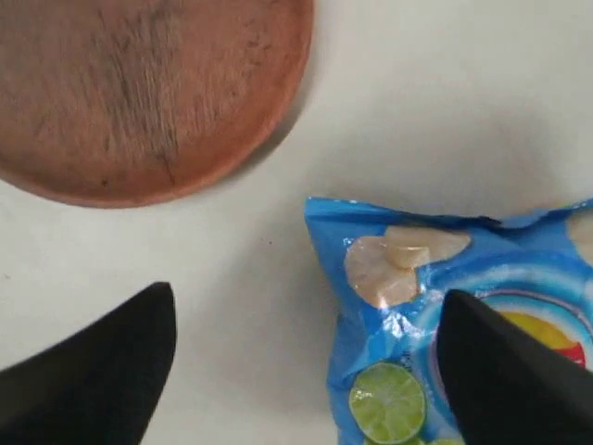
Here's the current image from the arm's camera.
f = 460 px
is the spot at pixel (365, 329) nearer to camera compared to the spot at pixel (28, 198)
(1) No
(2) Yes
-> (2) Yes
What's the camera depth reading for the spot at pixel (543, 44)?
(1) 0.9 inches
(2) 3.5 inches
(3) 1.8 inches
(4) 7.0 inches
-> (4) 7.0 inches
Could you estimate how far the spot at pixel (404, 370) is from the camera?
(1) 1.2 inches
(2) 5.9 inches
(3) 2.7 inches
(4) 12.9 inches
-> (2) 5.9 inches
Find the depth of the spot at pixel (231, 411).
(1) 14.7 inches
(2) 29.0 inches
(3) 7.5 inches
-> (3) 7.5 inches
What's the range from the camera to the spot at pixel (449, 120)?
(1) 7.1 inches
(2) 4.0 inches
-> (1) 7.1 inches
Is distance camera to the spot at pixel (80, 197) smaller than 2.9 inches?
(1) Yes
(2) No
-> (2) No
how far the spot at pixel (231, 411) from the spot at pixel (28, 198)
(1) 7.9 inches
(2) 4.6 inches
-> (2) 4.6 inches
